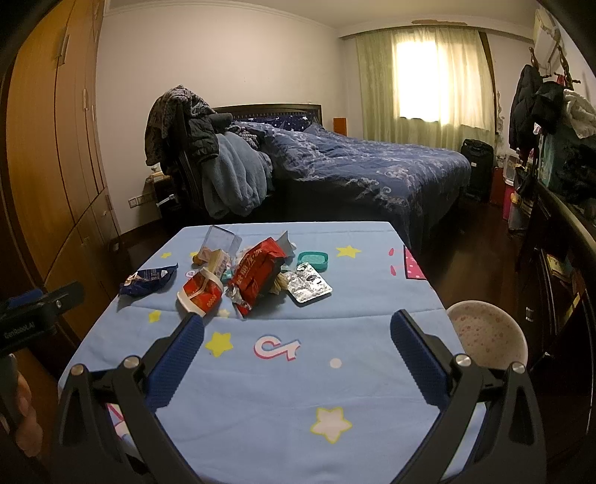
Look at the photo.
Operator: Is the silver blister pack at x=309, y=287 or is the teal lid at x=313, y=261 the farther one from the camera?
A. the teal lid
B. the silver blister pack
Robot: A
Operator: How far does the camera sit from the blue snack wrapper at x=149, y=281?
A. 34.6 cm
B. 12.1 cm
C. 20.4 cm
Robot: A
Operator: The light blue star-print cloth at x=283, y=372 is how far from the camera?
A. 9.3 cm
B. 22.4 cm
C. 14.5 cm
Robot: B
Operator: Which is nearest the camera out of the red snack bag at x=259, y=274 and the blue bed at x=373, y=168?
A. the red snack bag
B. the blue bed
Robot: A
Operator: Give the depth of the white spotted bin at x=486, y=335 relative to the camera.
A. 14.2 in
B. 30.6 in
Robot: A
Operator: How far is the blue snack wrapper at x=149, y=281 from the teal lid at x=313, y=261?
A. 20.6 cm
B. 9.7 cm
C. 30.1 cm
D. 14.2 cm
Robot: C
